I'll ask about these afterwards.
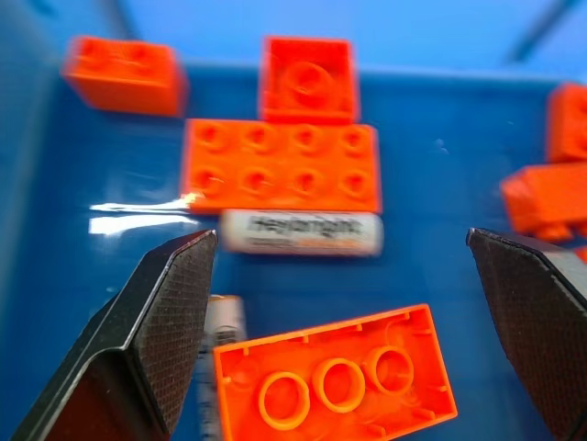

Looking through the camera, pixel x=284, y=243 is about 0.119 m away.
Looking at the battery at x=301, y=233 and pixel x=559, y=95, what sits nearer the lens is the battery at x=301, y=233.
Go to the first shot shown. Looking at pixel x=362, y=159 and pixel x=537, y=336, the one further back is pixel x=362, y=159.
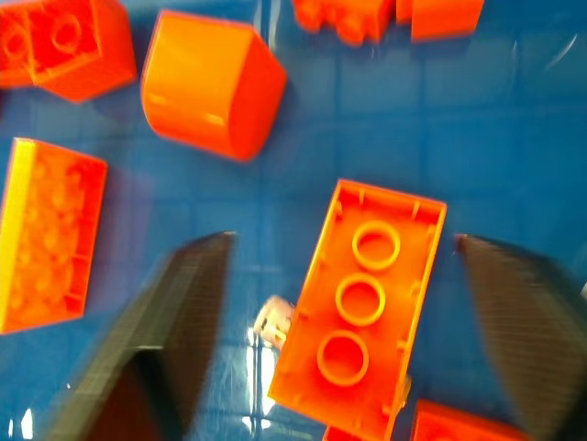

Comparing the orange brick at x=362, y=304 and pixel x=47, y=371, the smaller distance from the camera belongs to the orange brick at x=362, y=304.
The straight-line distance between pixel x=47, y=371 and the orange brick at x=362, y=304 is 0.135 m.
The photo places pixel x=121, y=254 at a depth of 0.141 m.
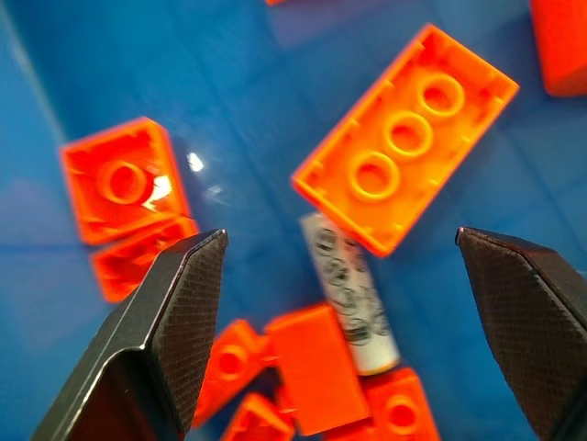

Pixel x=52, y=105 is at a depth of 0.131 m.
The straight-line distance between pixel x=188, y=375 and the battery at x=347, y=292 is 0.056 m.
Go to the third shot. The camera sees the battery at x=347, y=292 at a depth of 0.111 m.
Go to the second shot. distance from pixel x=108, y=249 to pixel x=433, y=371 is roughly 0.124 m
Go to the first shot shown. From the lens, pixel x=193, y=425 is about 0.100 m away.
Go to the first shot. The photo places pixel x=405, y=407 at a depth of 0.105 m.
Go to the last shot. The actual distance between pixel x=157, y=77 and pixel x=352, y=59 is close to 0.070 m.
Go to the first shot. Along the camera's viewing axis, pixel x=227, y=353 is 0.100 m out.
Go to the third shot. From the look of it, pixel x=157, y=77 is 0.130 m from the camera.
